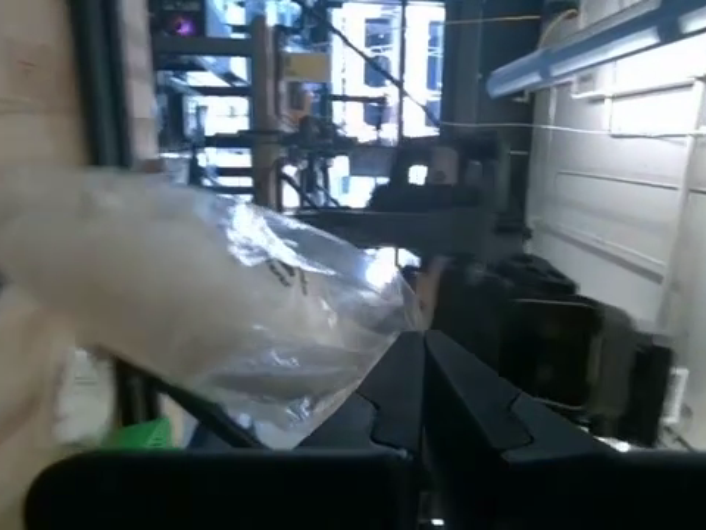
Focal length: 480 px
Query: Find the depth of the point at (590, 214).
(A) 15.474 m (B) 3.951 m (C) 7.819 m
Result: (B) 3.951 m
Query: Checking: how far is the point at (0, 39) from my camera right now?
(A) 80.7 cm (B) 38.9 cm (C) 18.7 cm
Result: (B) 38.9 cm
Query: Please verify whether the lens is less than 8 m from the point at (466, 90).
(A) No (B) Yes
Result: (B) Yes
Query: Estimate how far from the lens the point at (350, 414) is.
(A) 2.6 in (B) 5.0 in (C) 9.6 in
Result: (A) 2.6 in
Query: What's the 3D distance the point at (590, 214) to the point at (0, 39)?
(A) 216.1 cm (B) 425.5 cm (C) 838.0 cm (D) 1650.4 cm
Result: (B) 425.5 cm
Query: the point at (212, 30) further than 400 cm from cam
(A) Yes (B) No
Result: (B) No
